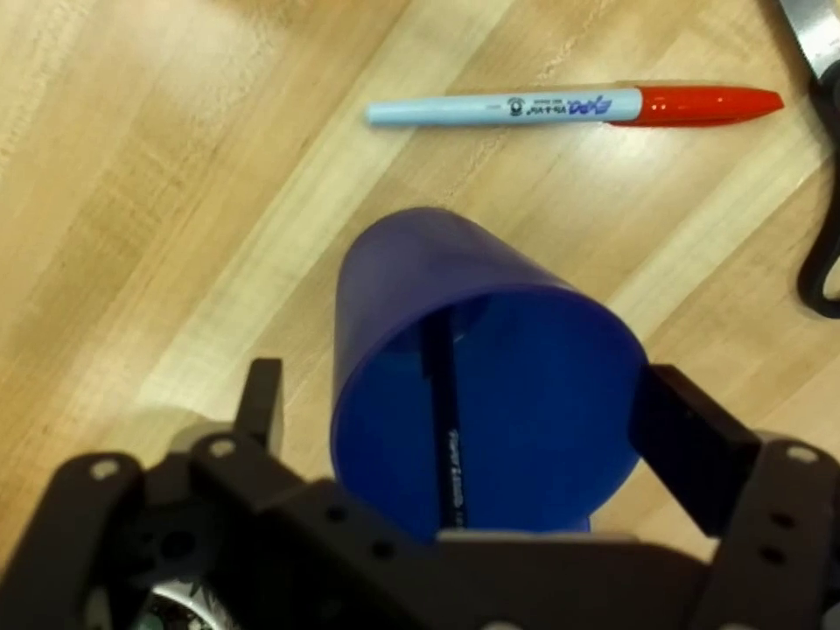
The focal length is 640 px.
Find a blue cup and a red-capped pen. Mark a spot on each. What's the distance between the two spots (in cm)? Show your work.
Blue cup: pixel (479, 443), depth ~ 20.2 cm
Red-capped pen: pixel (669, 106), depth ~ 21.5 cm
Difference across the image ~ 12.9 cm
Depth difference = 21.5 - 20.2 = 1.3 cm
Straight-line distance = sqrt(difference across the image**2 + depth difference**2) = sqrt(12.9**2 + 1.3**2) = 13.0 cm
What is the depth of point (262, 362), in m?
0.15
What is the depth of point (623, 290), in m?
0.26
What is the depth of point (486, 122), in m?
0.21
